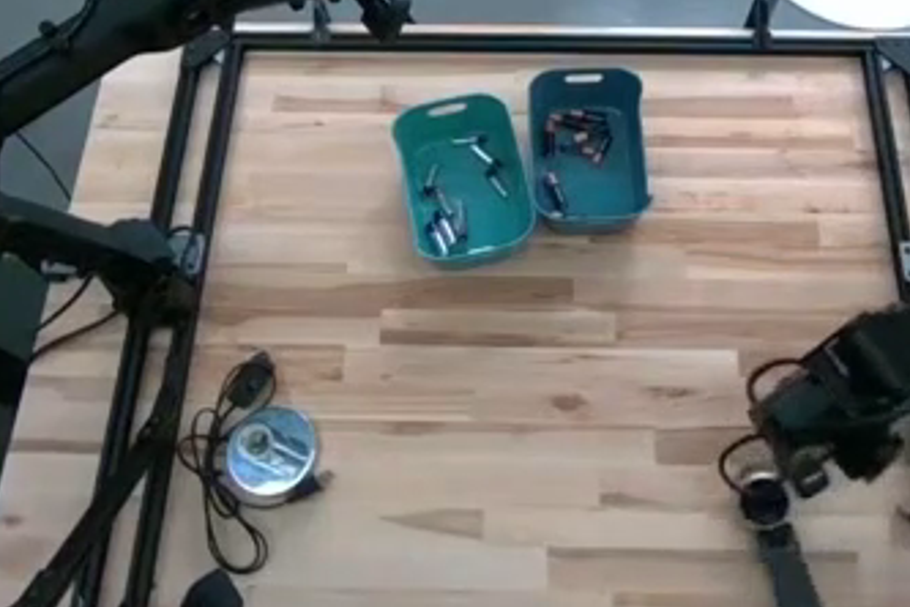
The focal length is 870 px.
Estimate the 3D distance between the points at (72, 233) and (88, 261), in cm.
4.8
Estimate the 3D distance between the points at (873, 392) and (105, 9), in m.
0.700
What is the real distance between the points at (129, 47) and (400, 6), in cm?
22.4
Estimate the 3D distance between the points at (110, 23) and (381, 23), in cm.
22.1
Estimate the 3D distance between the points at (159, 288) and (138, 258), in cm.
5.4
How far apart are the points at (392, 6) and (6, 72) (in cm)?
30.5
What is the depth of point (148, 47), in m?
0.697
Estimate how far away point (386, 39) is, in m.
0.796
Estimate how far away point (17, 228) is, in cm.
74.6
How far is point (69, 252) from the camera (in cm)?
81.9
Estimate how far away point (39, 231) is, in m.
0.768
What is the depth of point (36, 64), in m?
0.658
